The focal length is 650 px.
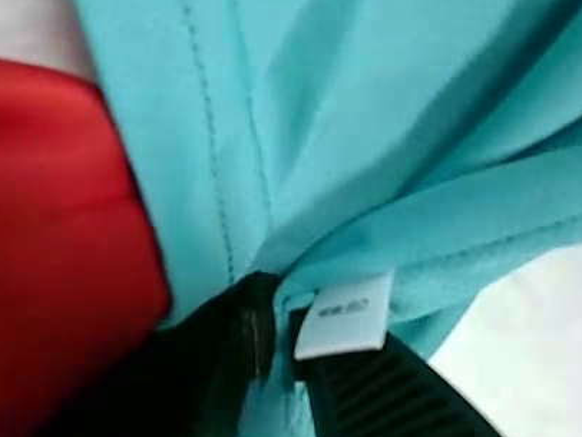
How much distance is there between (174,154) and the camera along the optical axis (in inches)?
4.54

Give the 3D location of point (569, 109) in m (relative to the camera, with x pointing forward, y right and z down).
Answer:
(0.112, 0.049, -0.019)

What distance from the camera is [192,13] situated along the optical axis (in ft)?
0.34

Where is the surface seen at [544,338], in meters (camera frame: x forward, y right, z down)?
(0.134, 0.052, 0.025)

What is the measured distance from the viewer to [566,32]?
11.0 centimetres

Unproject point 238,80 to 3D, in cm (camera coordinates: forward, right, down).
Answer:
(11.2, -0.9, -2.4)

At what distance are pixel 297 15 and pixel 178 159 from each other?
33 millimetres

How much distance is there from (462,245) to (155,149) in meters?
0.06

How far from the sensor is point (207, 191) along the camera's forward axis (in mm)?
118

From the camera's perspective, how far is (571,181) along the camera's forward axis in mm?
113

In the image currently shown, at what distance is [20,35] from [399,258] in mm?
77

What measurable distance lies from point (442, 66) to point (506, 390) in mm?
72

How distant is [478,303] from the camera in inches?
5.13

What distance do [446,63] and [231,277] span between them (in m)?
0.06

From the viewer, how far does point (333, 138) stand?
4.67 inches

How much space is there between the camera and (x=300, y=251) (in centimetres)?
12.8

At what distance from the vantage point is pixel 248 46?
111 mm
